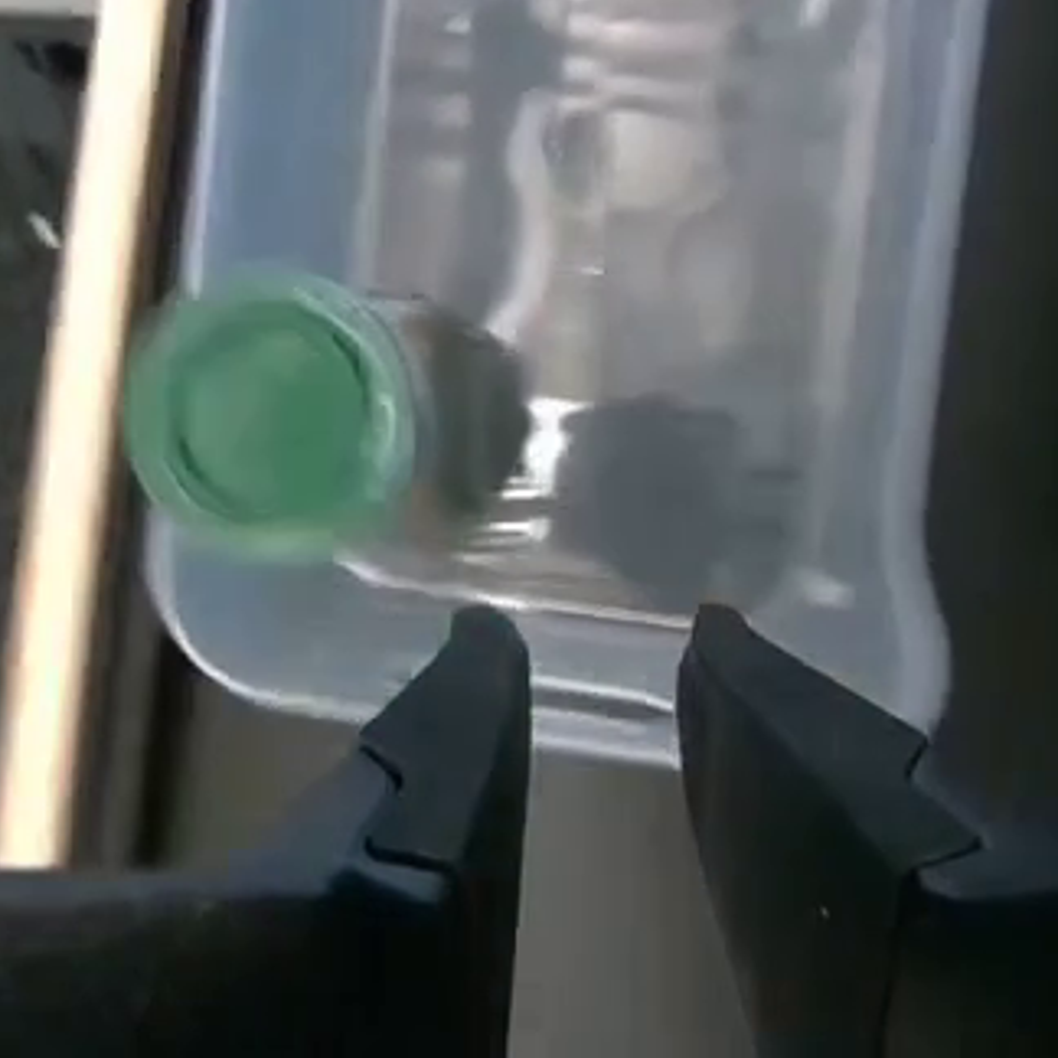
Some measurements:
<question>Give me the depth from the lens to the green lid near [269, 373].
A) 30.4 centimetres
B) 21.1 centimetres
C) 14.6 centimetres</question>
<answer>C)</answer>
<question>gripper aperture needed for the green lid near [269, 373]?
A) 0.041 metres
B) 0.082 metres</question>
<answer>A)</answer>
